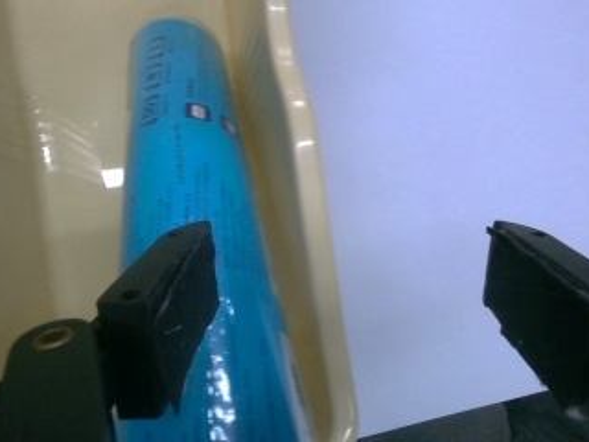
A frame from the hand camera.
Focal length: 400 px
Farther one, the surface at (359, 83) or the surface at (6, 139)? the surface at (359, 83)
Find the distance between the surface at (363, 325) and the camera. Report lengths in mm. 318 mm
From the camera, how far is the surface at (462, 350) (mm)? 334 mm
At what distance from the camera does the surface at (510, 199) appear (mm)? 339 mm
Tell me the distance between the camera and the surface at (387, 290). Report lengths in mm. 320 mm
